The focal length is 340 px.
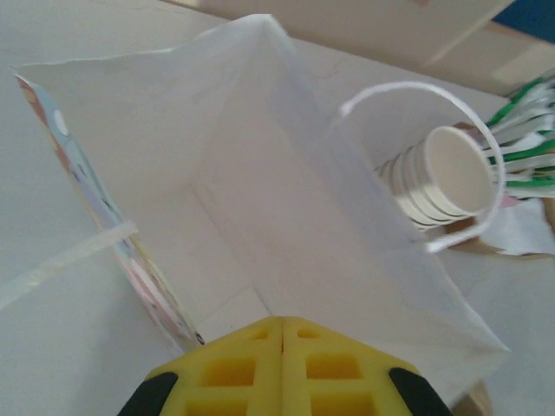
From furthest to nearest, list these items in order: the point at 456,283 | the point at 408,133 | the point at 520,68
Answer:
the point at 520,68, the point at 408,133, the point at 456,283

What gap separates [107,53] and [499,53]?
26.21 inches

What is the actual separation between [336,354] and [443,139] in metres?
0.303

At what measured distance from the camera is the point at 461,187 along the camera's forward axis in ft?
1.020

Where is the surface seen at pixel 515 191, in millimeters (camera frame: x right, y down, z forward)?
(267, -18, 379)

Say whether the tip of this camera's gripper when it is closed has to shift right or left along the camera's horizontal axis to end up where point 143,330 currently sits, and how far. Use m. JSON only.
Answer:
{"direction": "left", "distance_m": 0.138}

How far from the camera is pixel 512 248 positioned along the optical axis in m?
0.543

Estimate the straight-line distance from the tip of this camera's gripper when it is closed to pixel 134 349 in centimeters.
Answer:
30.1

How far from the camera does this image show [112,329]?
0.333 meters

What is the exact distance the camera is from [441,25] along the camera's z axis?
1.813ft

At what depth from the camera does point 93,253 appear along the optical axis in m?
0.345

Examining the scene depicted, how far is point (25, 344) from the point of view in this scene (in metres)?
0.303

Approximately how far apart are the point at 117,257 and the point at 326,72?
0.413 meters

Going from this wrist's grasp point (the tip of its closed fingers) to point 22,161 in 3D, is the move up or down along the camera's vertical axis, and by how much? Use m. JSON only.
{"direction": "up", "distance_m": 0.081}

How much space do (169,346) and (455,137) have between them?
1.157 ft

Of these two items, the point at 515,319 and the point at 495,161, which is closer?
the point at 495,161

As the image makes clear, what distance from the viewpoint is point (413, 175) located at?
31.2 cm

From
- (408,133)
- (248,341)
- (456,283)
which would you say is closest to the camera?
(248,341)

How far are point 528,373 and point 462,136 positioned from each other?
0.454m

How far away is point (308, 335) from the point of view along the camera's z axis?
8.0 cm

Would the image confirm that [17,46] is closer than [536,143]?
No

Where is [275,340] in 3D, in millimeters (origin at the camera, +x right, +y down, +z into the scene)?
(-1, 30, 77)

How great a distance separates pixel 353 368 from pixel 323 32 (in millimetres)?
576

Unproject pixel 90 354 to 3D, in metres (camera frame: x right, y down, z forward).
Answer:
(-0.178, 0.140, 0.320)

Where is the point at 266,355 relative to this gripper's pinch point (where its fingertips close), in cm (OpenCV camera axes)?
(-0.4, -0.4, -2.4)

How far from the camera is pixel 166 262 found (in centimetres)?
37.1

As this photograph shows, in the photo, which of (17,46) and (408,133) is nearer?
(17,46)
